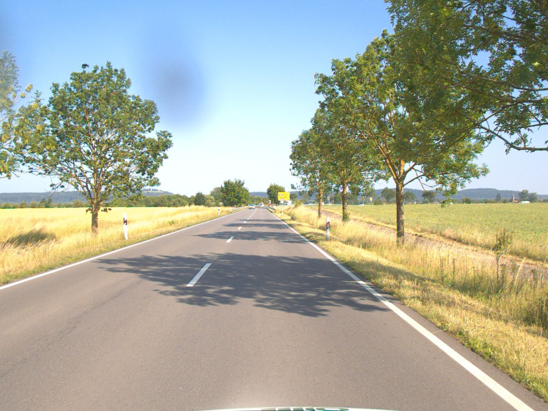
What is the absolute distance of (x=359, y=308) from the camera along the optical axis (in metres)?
8.28

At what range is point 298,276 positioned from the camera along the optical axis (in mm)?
11877

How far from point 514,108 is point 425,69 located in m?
3.33

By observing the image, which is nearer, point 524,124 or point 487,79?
point 524,124

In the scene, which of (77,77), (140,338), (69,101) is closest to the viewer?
(140,338)

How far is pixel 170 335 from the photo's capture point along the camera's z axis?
6.45m

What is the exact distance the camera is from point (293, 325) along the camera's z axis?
7.05 m

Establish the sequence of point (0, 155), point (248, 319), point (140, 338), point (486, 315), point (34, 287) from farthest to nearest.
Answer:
point (0, 155), point (34, 287), point (486, 315), point (248, 319), point (140, 338)

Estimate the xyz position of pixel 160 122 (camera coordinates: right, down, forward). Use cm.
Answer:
(-579, -405, 2824)

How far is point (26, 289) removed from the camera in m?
9.83

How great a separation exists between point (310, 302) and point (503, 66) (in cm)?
484

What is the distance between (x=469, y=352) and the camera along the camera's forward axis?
584 centimetres

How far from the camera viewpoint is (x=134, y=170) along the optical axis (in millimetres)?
28838

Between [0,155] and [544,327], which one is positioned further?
[0,155]

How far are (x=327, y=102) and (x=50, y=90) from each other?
537 inches

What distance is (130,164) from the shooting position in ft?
91.0

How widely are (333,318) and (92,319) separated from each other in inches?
128

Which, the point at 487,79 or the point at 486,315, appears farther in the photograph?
the point at 487,79

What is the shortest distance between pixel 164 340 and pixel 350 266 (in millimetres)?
8061

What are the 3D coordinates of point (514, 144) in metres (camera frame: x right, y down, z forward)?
(3.60, -0.87, 8.24)

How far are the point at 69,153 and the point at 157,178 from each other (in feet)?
14.8

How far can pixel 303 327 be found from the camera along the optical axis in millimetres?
6915

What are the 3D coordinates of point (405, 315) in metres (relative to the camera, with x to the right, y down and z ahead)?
(1.85, 1.49, 7.81)
